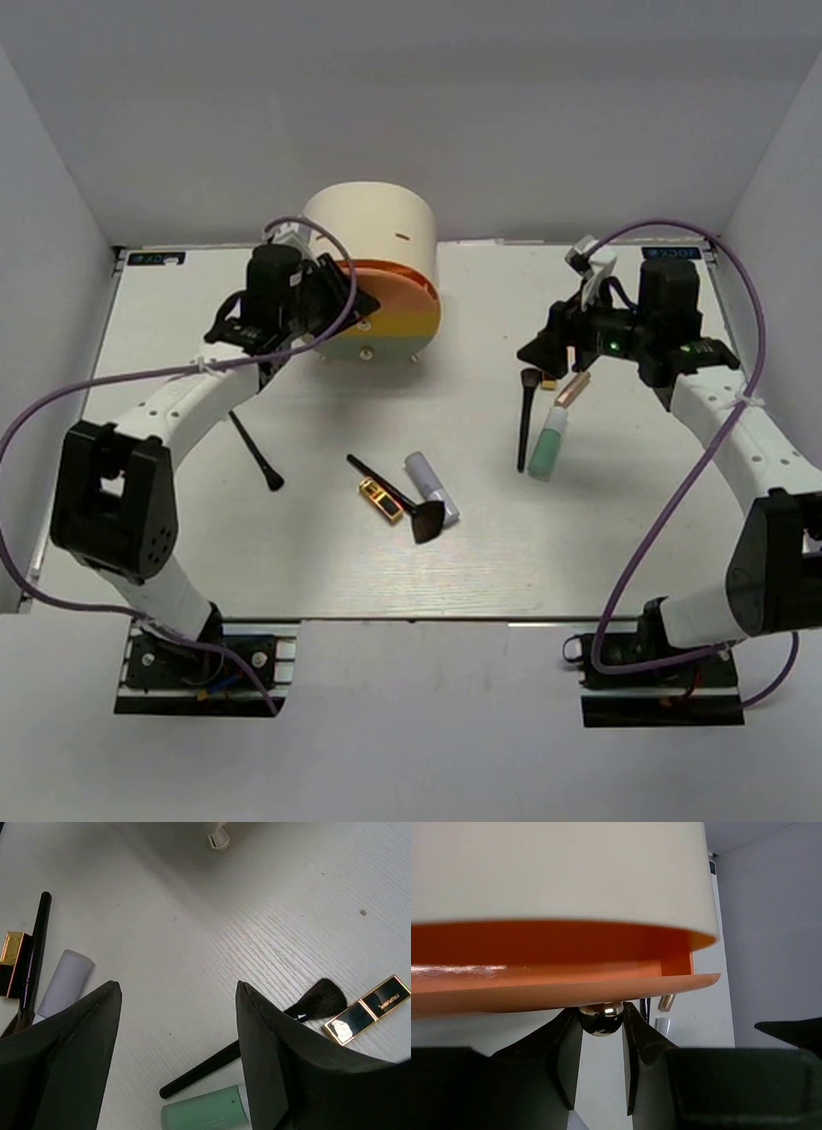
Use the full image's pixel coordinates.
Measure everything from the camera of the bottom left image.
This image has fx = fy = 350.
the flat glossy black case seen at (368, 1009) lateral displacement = 6.0 inches to the right
